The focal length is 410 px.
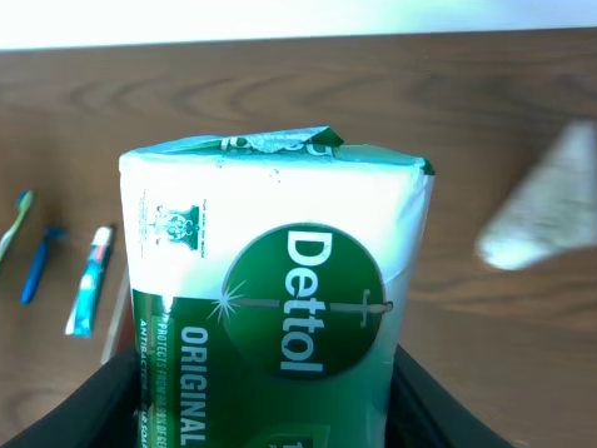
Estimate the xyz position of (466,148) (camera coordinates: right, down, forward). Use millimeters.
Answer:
(193, -88, 486)

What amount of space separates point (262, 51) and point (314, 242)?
58.2cm

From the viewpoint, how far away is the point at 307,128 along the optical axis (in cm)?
53.6

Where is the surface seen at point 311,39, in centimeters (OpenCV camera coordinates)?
(1.7, -26.1, 57.4)

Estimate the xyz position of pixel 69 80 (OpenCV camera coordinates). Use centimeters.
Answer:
(-38.7, -24.3, 65.4)

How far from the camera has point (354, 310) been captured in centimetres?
6.8

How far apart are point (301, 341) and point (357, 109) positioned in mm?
495

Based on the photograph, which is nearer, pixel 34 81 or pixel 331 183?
pixel 331 183

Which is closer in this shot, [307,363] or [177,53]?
[307,363]

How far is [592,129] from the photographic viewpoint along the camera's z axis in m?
0.463

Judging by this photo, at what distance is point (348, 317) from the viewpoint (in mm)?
68

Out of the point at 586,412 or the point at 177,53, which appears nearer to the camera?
the point at 586,412

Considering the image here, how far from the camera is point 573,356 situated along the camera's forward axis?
40.7cm

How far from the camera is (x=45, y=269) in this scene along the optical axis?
55.8 centimetres

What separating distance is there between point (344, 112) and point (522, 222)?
0.242m

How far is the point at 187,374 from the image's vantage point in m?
0.069

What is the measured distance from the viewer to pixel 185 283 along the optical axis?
6.6cm

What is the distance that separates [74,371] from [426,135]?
534mm

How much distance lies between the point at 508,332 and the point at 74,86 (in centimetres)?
71.2

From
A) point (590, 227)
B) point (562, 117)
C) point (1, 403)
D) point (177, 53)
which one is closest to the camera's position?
point (590, 227)

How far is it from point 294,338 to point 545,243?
1.481ft

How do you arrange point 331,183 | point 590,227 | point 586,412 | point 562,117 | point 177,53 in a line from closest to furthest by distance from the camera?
point 331,183 < point 586,412 < point 590,227 < point 562,117 < point 177,53

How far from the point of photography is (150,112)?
0.597 m
